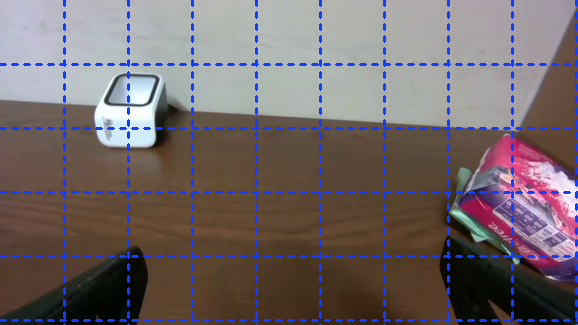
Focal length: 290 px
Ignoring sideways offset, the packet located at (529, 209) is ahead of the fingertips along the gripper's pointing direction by 16.8 cm.
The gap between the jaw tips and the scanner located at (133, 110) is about 40.7 cm.
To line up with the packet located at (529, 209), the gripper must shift right.
